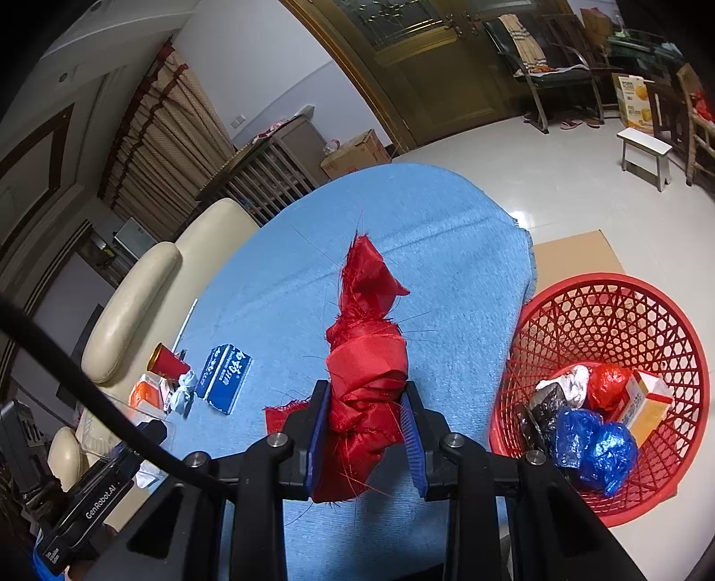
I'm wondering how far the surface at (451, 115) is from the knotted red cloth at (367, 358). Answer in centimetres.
265.6 centimetres
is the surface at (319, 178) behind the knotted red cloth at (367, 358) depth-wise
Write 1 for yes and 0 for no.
1
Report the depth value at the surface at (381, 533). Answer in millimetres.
148 millimetres
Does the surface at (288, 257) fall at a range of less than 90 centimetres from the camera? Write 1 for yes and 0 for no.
1
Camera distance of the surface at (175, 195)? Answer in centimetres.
283.4 centimetres
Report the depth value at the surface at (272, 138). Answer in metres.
1.657 metres
